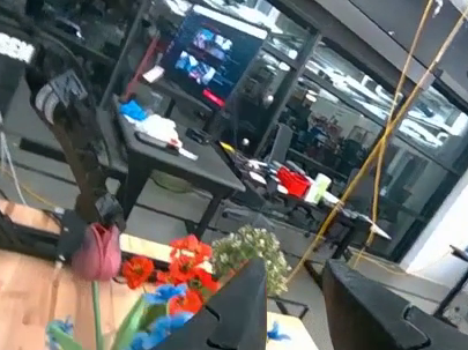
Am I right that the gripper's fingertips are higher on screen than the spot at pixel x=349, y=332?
yes
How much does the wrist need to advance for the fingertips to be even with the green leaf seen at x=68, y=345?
13.9 cm
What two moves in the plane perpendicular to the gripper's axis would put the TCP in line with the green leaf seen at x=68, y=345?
left 16.5 cm and down 14.8 cm
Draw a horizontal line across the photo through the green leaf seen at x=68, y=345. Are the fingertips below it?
no
